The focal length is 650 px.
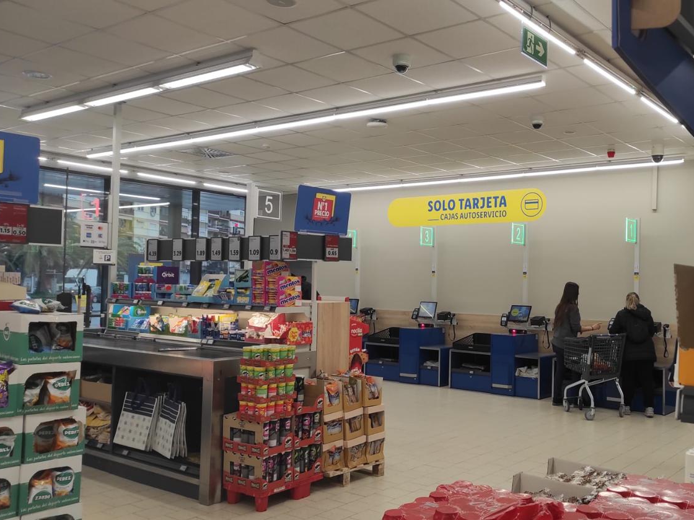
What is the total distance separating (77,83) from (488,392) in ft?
24.2

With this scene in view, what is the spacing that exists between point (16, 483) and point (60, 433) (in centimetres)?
34

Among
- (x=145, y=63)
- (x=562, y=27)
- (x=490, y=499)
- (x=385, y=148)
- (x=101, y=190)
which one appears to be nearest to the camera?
(x=490, y=499)

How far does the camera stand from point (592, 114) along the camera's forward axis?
24.4 ft

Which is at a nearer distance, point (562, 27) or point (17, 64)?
point (562, 27)

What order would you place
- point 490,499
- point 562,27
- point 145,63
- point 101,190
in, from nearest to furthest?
point 490,499 → point 562,27 → point 145,63 → point 101,190

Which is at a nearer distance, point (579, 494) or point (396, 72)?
point (579, 494)

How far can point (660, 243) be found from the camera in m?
9.88

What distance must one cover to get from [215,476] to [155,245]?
146 inches

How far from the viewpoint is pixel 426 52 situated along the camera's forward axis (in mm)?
5813

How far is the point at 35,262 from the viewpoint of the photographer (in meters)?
11.1

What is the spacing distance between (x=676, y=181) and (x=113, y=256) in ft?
26.4

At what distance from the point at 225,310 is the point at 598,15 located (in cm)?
429

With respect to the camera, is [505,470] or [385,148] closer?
[505,470]

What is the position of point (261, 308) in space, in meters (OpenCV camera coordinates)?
(-0.78, 0.45, 6.01)

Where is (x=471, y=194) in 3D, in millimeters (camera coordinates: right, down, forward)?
(1801, -957, 9464)

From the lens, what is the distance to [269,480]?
16.2 ft

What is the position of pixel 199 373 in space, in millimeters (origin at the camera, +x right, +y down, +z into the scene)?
(-1152, 887, 5115)

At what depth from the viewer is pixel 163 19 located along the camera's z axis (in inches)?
207

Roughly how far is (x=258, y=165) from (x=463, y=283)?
4.25 metres

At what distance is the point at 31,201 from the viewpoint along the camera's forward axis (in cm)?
476

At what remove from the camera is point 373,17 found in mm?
5072

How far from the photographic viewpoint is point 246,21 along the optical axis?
207 inches
